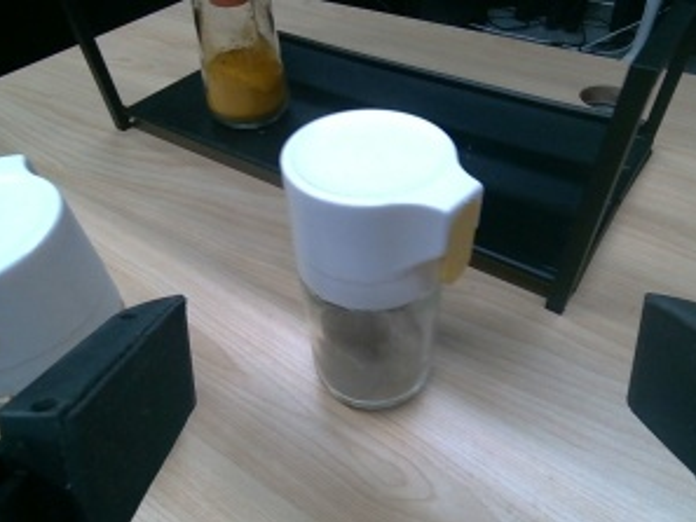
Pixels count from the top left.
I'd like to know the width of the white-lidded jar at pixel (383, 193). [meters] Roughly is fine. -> roughly 0.06 m
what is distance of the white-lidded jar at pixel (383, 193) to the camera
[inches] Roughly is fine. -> roughly 6 in
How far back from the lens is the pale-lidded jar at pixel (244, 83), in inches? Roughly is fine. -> roughly 15 in
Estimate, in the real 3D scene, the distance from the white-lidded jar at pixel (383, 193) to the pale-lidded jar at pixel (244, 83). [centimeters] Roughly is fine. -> roughly 27 cm
